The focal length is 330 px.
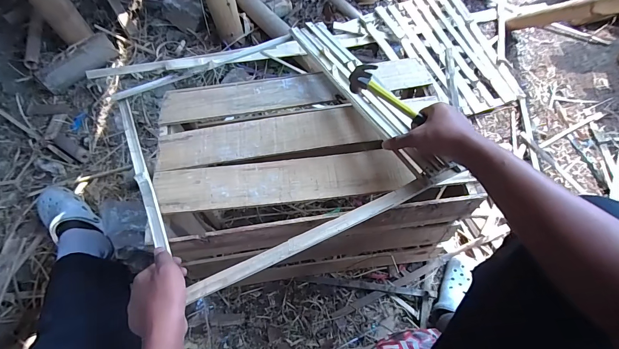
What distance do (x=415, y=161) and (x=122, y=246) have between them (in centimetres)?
69.5

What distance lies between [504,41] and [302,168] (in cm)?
98.9

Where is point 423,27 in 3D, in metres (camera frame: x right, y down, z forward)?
(0.399, -0.514, 1.144)

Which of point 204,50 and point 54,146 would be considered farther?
point 204,50

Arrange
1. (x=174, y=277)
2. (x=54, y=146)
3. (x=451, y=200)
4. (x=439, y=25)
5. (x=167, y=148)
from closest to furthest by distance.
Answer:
(x=174, y=277), (x=451, y=200), (x=167, y=148), (x=54, y=146), (x=439, y=25)

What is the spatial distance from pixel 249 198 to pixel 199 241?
115mm

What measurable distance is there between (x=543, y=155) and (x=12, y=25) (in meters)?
1.899

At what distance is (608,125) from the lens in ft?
3.380

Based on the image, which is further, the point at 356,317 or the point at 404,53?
the point at 404,53

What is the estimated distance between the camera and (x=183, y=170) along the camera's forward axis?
0.620 meters

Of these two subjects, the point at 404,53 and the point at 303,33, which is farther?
the point at 404,53

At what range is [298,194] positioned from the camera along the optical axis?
574 millimetres

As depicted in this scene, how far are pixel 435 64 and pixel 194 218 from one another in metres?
0.893

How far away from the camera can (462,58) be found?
43.97 inches

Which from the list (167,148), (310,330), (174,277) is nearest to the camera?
(174,277)

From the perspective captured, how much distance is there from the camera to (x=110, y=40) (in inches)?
45.77

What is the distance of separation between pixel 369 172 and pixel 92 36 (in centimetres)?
111.9

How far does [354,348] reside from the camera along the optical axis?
0.778 meters

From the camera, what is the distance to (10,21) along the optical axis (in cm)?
121.4

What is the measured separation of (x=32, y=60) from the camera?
1.077 m

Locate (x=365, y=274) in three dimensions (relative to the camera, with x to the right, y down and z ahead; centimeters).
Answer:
(14.7, 26.3, 85.7)

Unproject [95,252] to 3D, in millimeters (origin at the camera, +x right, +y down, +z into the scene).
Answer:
(-517, 188, 786)

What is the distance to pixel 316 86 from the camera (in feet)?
2.348
